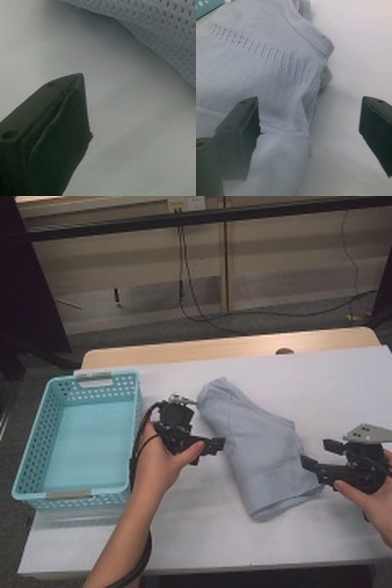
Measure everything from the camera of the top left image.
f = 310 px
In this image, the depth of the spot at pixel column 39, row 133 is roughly 76 mm.
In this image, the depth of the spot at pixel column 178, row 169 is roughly 154 mm.
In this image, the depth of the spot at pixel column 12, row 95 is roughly 169 mm.
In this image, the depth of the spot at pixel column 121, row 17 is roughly 140 mm.
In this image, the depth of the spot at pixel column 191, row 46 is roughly 130 mm.
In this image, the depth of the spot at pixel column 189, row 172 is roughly 153 mm.
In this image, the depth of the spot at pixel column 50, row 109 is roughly 82 mm.
